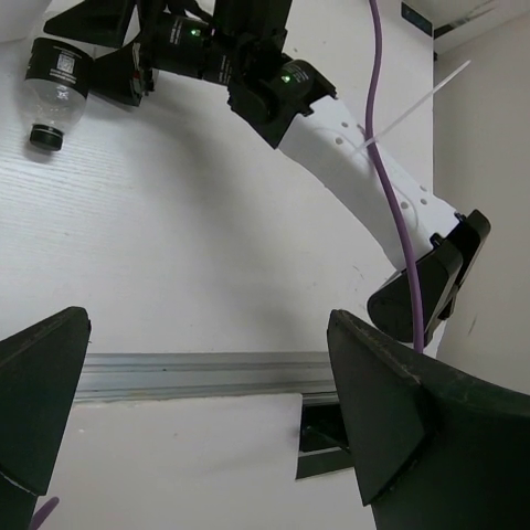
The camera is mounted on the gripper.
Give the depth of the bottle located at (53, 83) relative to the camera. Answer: 434 mm
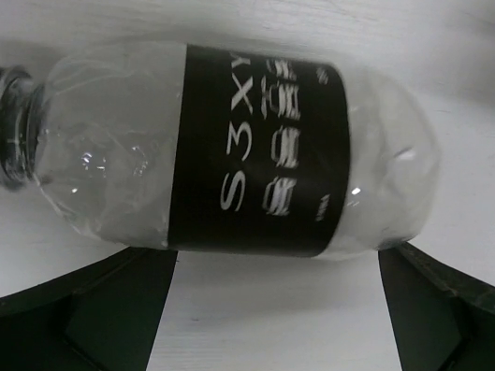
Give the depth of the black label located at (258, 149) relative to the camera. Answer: 94 mm
